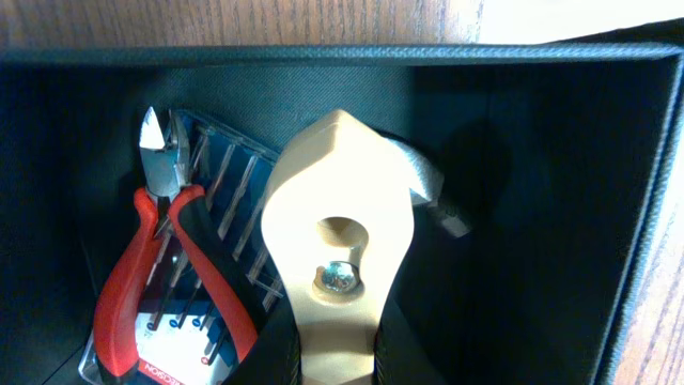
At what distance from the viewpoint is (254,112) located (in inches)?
5.42

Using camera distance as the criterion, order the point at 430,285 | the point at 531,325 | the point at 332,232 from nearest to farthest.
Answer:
the point at 332,232
the point at 531,325
the point at 430,285

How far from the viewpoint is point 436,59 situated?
0.061m

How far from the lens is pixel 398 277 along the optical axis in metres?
0.159

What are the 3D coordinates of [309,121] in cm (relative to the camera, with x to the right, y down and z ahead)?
(-1.4, -2.9, 13.8)

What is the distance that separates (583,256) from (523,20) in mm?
92

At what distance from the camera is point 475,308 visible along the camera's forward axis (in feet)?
0.505

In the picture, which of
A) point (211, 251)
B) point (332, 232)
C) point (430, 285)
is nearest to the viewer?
point (332, 232)

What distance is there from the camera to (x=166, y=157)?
0.123m

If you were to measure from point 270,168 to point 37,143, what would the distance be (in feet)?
0.290

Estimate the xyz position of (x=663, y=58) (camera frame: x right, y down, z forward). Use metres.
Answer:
(0.057, -0.024, 0.061)

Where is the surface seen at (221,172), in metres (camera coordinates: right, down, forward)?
(-0.051, -0.008, 0.143)

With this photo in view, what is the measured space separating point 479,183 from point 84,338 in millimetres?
187

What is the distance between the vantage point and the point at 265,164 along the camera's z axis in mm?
141

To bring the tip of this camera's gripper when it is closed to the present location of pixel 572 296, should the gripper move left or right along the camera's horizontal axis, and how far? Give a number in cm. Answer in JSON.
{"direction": "right", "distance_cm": 5.9}

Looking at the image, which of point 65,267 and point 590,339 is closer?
point 590,339

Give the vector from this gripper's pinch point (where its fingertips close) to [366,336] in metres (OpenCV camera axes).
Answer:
(0.006, -0.002, -0.017)

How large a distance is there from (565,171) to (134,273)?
0.503 ft

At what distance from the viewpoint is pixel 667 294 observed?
164 millimetres

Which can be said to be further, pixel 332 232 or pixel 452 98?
pixel 452 98

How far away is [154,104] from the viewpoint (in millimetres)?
137

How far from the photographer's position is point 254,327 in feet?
0.430

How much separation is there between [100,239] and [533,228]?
0.174m

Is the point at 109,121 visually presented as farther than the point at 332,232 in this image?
Yes

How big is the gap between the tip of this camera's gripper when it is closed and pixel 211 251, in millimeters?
60

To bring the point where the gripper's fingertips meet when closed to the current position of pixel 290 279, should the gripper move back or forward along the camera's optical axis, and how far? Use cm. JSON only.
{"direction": "back", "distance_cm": 2.6}
